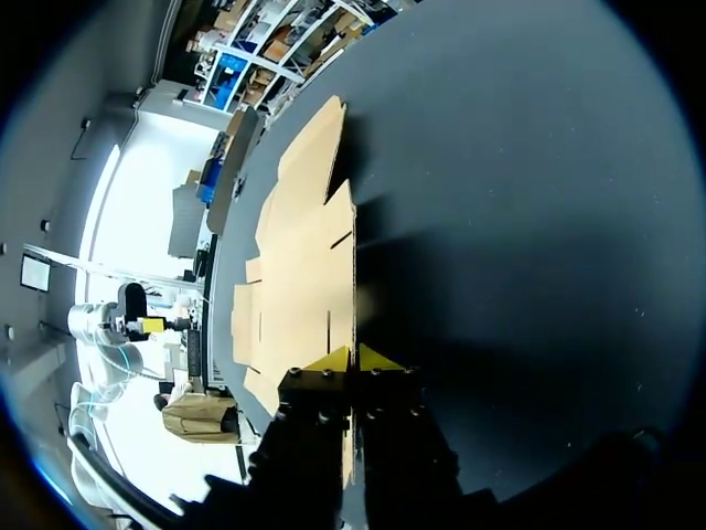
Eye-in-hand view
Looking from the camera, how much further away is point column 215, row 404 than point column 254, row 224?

Along the optical axis, point column 215, row 404 is offset behind point column 254, row 224 by 116.9 cm.

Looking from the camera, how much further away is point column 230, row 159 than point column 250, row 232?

Along the optical axis, point column 230, row 159 is offset behind point column 250, row 232 by 121.9 cm.

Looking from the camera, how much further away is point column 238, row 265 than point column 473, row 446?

Along the optical axis, point column 238, row 265 is offset behind point column 473, row 446 by 38.3 cm.

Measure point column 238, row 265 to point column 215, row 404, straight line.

The 3D distance between point column 238, row 265 and point column 215, row 404 comes to 203.0 cm.

